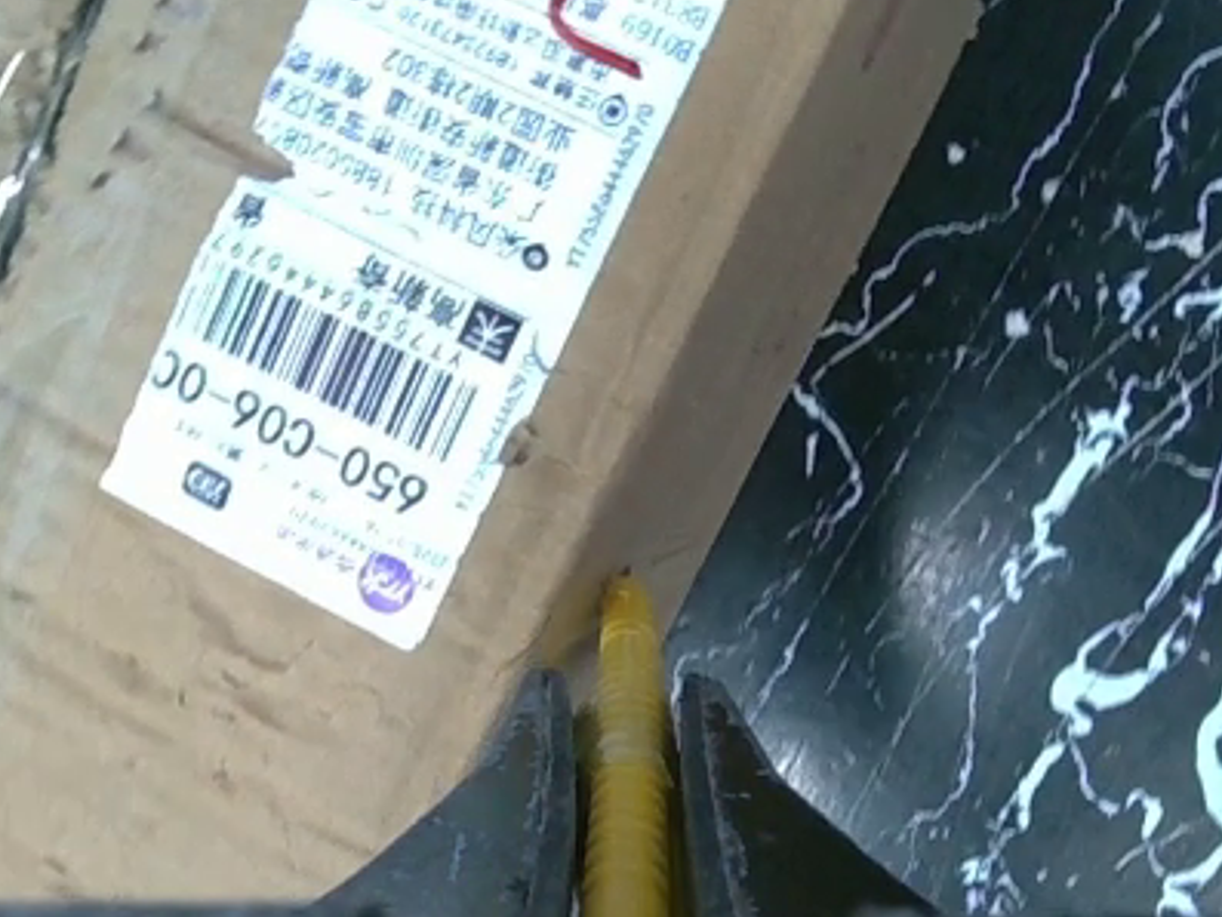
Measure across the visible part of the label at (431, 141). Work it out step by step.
Physical size ≈ 5.0 cm
Opposite edges: (277, 67), (618, 231)
Size in pixels = √((618 − 277)² + (231 − 67)²) = 378 px
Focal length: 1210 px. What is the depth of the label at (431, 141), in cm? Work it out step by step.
Depth = focal length × physical size ÷ size in pixels = 1210 × 5.0 ÷ 378 = 16.0 cm
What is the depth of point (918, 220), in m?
0.327
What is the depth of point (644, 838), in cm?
10.9
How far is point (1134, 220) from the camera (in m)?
0.318
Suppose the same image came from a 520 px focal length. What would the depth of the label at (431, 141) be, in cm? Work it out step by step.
Depth = focal length × physical size ÷ size in pixels = 520 × 5.0 ÷ 378 = 6.9 cm
